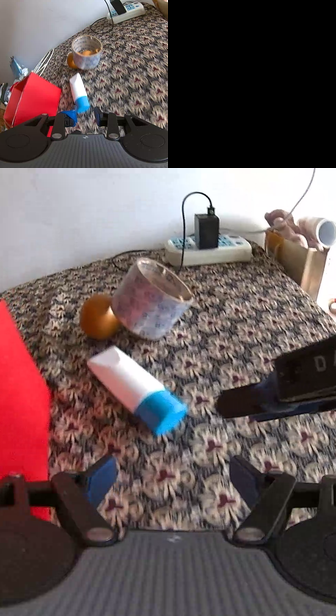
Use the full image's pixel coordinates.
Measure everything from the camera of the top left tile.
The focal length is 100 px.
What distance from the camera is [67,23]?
48.0 centimetres

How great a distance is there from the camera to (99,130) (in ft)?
0.586

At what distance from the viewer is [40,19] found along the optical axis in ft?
1.496

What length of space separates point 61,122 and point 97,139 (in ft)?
0.107

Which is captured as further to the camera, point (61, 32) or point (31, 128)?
point (61, 32)

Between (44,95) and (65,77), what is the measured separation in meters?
0.108

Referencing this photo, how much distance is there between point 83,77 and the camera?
0.941ft

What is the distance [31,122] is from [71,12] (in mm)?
543

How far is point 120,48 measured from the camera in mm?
241

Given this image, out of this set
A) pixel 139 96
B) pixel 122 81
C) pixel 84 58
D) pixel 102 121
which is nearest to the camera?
pixel 102 121

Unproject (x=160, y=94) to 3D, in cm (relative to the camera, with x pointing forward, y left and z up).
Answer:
(13.0, -13.6, -1.9)

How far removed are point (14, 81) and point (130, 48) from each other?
3.536 feet

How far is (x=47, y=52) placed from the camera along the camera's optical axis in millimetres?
698

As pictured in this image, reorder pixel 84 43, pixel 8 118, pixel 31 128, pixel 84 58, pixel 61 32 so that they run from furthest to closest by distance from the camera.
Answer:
pixel 61 32
pixel 8 118
pixel 84 43
pixel 84 58
pixel 31 128

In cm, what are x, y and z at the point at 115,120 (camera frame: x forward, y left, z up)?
(7.4, -2.6, -3.1)

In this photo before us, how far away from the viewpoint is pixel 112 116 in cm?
8.4

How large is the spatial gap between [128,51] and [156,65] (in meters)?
0.087

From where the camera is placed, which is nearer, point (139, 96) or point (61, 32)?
point (139, 96)

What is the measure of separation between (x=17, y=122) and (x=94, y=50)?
11.32 inches

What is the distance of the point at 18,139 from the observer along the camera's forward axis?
1.72 inches

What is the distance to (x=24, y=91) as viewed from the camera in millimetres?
225

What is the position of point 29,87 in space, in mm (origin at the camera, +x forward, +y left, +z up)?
(239, 151, -9)

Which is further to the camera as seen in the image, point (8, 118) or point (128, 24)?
point (8, 118)
